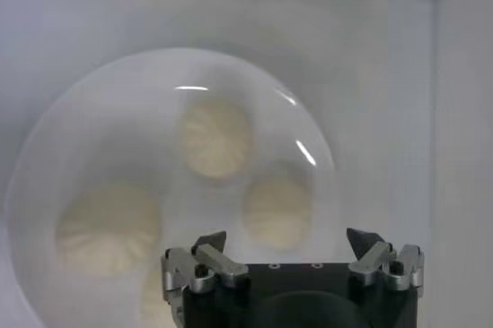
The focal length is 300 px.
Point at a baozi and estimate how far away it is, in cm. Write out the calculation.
Pixel: (216, 137)
Edges: (215, 98), (215, 177)
Span in the image = 177 - 98 = 79 px
Physical span ~ 8.5 cm
Depth = focal length * physical span / span in the image = 300 * 8.5 / 79 = 32.3 cm
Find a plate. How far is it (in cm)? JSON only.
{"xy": [94, 133], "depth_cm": 26.8}
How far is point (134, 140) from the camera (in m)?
0.285
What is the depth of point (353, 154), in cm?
39.7
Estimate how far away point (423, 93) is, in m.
0.458
